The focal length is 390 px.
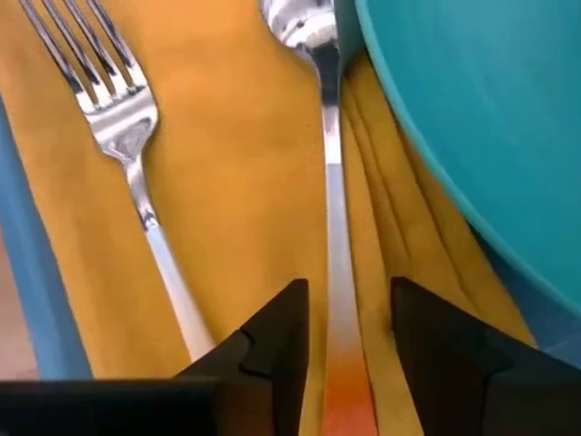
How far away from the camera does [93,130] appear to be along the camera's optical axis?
0.445ft

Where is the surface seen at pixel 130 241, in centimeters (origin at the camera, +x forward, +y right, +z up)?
(13.1, -5.3, -0.8)

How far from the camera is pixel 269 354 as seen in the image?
0.065 m

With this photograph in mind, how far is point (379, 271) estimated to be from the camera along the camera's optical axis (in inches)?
4.45

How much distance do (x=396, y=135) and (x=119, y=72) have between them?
0.096 m

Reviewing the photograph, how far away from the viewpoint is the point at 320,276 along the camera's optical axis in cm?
11.6

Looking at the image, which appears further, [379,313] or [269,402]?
[379,313]

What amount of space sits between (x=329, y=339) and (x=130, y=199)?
0.262ft

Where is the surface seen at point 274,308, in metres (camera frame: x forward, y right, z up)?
(0.085, -0.003, -0.019)

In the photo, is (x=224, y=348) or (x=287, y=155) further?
(x=287, y=155)

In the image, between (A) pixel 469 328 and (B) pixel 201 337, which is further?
(B) pixel 201 337

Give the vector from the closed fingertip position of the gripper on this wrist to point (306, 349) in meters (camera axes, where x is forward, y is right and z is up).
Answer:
(-0.016, -0.011, -0.011)

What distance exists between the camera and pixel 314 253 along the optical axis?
0.118 meters

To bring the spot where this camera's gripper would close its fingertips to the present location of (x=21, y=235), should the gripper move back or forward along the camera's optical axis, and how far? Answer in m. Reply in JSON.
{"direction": "forward", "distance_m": 0.029}

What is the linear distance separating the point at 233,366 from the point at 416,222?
74 mm

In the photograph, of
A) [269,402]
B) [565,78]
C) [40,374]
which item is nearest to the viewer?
[269,402]

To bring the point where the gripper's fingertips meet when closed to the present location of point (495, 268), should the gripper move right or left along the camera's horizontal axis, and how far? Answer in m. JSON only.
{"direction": "right", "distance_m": 0.044}

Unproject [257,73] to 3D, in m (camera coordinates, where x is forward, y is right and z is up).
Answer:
(0.129, -0.011, 0.047)

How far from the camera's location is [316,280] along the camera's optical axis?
0.116 meters

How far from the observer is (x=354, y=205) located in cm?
11.6

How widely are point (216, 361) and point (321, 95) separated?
8.6 cm

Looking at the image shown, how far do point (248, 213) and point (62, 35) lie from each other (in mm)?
94

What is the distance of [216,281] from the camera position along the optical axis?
124 mm

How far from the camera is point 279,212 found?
4.82 inches

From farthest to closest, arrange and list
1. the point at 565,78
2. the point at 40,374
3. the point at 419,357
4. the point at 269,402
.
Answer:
the point at 40,374 > the point at 565,78 > the point at 419,357 > the point at 269,402

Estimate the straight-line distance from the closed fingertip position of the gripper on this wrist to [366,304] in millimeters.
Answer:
9

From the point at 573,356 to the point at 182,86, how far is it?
144 millimetres
